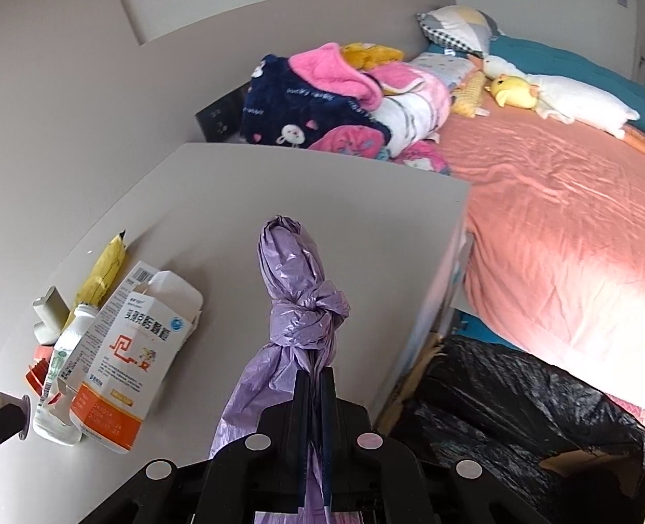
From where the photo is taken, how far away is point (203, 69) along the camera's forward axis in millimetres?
501

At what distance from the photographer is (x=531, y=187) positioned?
0.690 m

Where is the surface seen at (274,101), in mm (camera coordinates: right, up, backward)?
(-83, 294, -521)

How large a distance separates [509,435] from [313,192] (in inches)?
15.45

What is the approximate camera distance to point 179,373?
224 mm

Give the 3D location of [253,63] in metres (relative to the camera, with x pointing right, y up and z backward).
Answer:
(-0.146, 0.444, -0.593)

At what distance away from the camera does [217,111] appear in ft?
1.835

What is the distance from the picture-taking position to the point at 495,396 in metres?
0.293

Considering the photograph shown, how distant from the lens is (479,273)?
72.9cm

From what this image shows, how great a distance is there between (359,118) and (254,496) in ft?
1.721

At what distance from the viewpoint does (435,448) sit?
0.364 meters

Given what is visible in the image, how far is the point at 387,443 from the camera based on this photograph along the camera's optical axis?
0.235ft

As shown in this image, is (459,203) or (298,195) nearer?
(459,203)

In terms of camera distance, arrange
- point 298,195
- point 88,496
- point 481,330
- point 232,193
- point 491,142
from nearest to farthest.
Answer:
point 88,496
point 298,195
point 232,193
point 491,142
point 481,330

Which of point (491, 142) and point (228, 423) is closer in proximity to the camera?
point (228, 423)

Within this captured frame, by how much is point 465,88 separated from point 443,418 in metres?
1.180

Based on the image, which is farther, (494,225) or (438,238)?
(494,225)

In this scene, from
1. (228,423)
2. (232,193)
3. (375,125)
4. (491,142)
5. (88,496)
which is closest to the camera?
(228,423)

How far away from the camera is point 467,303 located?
824 millimetres

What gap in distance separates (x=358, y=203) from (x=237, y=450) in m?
0.273

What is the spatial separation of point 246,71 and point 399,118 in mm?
344

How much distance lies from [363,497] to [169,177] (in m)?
0.499

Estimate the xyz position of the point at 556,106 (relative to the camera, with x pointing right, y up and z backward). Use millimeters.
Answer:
(953, 679, -929)
